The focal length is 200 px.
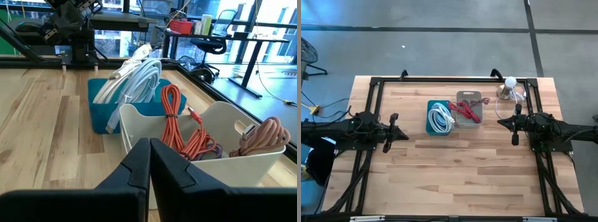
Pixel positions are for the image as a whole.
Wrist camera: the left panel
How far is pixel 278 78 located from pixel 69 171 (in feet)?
15.239

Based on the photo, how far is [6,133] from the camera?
1.104 ft

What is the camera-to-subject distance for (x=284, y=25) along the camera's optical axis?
14.717 ft

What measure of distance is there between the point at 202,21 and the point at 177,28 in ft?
0.963

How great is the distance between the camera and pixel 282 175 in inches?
13.15

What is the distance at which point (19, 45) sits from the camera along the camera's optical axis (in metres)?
0.613

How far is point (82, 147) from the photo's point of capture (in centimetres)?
33.3

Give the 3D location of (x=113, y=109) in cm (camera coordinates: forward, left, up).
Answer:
(34.4, 6.1, 0.2)

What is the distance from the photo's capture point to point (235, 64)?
4471 millimetres

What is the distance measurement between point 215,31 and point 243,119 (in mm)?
2722

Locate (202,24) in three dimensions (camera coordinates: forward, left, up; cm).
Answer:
(241.5, -62.5, 102.7)

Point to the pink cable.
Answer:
(262, 139)

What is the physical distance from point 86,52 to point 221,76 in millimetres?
3471

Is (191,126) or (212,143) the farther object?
(191,126)

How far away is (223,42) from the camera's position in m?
3.350

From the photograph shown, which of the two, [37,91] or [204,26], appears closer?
[37,91]

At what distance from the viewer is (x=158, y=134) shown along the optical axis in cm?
35.0

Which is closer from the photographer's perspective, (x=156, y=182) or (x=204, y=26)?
(x=156, y=182)
